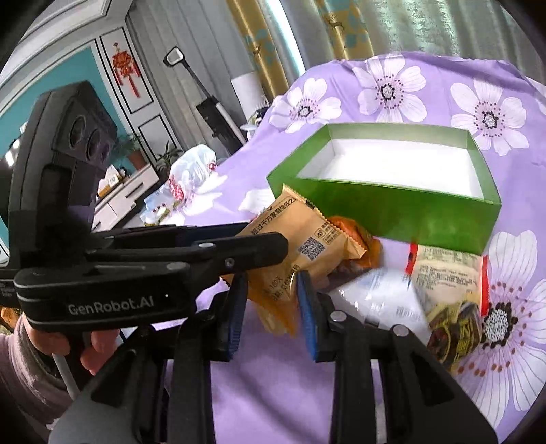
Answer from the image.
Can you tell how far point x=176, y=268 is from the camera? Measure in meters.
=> Maybe 0.059 m.
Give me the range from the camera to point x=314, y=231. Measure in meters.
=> 0.131 m from the camera.
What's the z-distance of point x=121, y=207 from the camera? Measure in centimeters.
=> It's about 163.8 cm away.
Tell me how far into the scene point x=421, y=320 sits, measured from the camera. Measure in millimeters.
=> That's 87 mm.
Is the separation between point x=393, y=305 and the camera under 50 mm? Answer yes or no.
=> no
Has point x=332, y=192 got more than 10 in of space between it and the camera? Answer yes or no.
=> no
